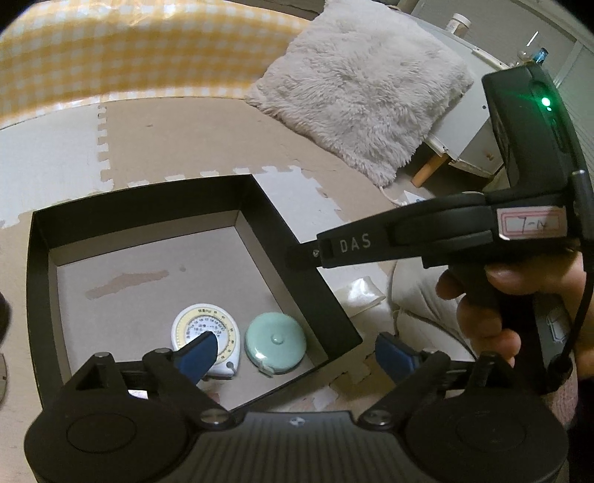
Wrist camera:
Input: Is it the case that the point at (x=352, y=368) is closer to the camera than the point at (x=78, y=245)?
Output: no
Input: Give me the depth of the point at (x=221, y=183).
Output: 9.2 in
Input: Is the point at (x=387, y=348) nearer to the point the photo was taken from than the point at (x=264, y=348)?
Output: yes
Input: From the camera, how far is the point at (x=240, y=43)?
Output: 15.8 in
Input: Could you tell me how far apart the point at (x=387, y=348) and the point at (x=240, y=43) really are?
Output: 22.8 in
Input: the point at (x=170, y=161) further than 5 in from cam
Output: yes
